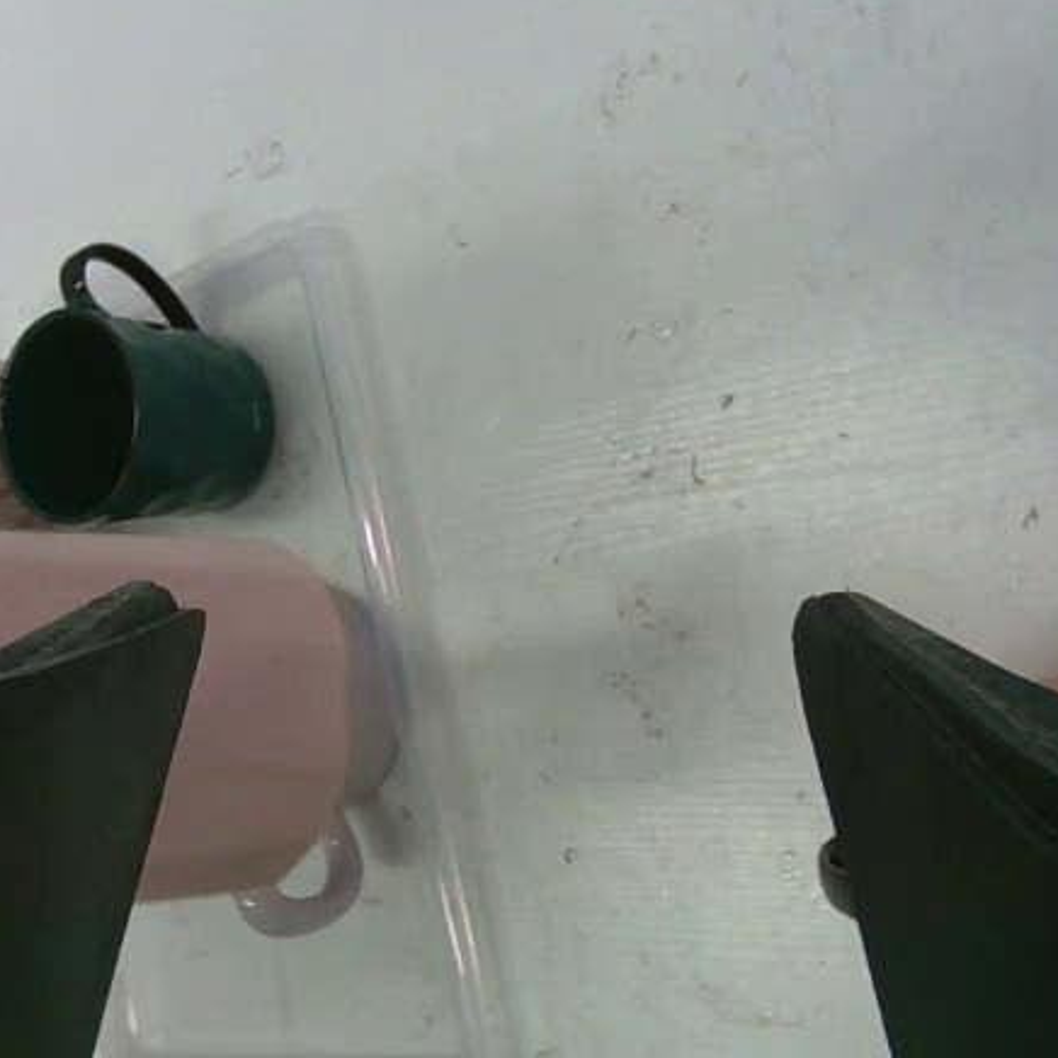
### Could you tell me the width of the dark teal mug? In mm, please.
108 mm.

### distance camera the handle at (122, 258)
In mm, please.
467 mm.

### What's the z-distance of the dark teal mug from the camera? In mm, please.
406 mm.

### how far the handle at (122, 258) from the dark teal mug at (137, 389)
In mm, please.
92 mm.

